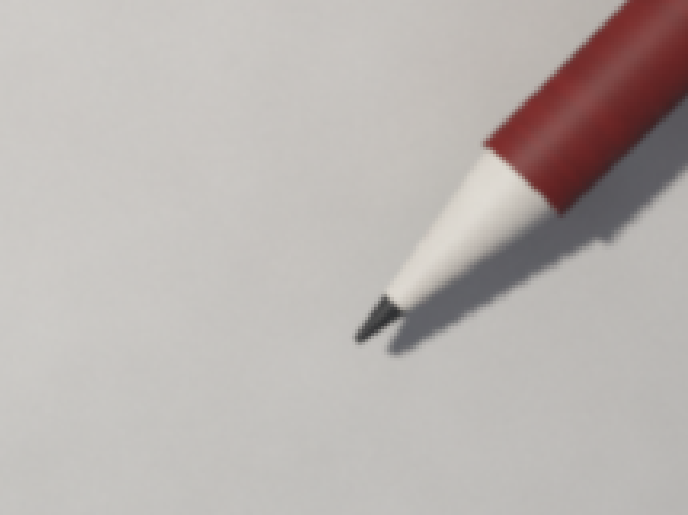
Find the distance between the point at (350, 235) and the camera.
approx. 18.3 centimeters
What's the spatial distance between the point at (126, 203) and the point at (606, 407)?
approx. 7.6 centimeters
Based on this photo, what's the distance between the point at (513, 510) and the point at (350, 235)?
approx. 5.1 centimeters
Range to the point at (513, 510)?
approx. 20.1 centimeters
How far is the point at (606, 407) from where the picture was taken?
approx. 19.8 centimeters
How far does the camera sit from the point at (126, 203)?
approx. 17.5 centimeters
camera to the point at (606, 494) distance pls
approx. 20.3 centimeters
